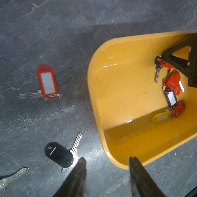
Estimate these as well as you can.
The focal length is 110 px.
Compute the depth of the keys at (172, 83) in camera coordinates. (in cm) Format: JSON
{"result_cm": 22.4}
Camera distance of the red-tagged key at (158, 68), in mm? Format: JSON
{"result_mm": 224}
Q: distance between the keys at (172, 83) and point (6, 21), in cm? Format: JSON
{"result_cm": 29.8}
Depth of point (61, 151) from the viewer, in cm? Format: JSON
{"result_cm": 18.0}
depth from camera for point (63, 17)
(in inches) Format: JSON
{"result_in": 7.1}
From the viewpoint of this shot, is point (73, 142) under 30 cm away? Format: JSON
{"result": true}
